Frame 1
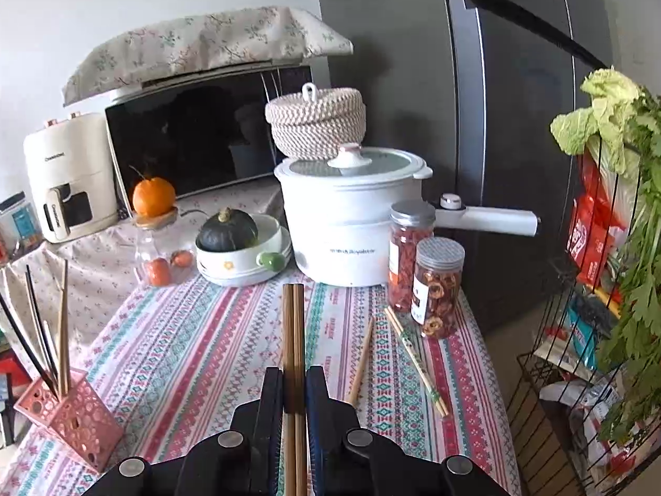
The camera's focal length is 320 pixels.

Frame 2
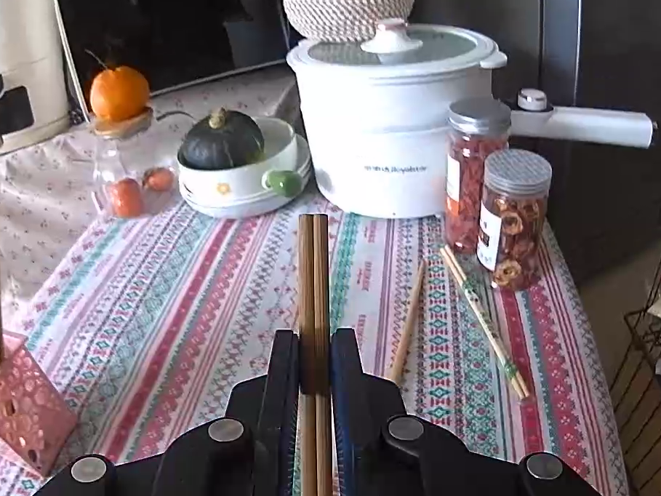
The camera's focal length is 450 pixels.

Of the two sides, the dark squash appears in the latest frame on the left.
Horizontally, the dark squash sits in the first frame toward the left.
